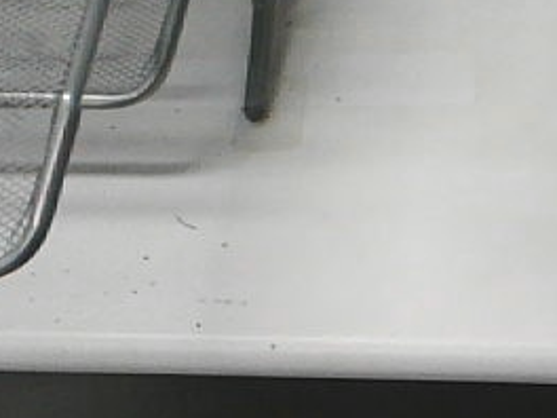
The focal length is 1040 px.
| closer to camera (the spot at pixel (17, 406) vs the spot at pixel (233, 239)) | spot at pixel (233, 239) |
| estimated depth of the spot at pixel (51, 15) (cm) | 51.1 |
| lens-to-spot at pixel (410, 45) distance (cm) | 47.9 |
